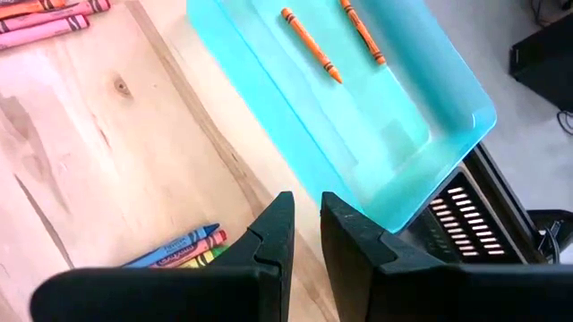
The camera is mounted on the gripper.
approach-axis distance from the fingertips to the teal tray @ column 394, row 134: 19.8 centimeters.
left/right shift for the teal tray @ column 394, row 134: 10.4 centimeters to the right.
